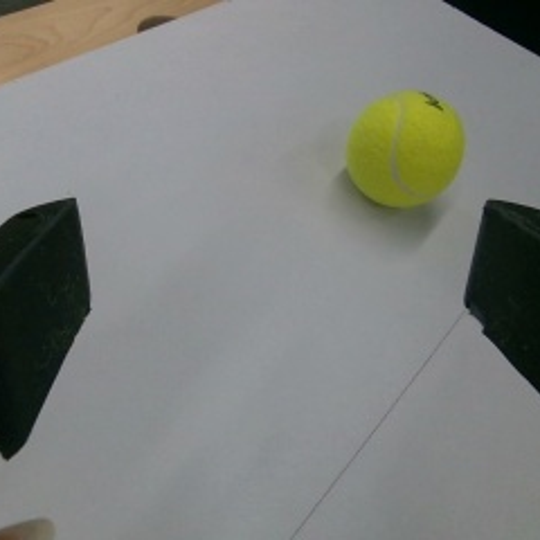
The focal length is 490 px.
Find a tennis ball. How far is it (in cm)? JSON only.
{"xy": [403, 140], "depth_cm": 25.9}
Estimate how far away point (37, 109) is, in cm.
30.5
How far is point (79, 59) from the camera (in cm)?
34.1
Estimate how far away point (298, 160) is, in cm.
31.6
